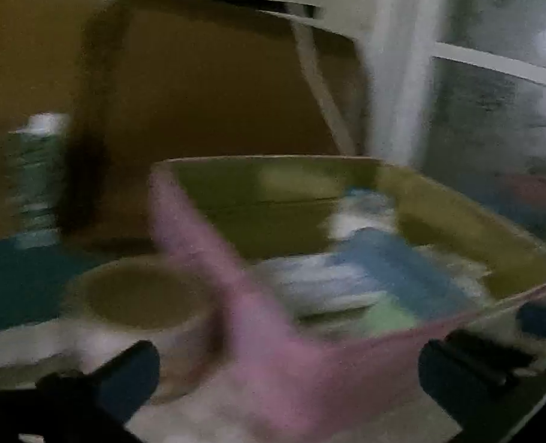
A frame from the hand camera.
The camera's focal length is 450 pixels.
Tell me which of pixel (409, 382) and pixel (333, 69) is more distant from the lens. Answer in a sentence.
Out of pixel (409, 382) and pixel (333, 69), the one further from the camera is pixel (333, 69).
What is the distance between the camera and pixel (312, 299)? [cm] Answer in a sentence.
Along the camera's viewing axis, pixel (312, 299) is 32 centimetres out.
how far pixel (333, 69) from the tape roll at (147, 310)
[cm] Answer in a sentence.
The distance separating pixel (333, 69) and the tape roll at (147, 310) is roughly 41 centimetres.
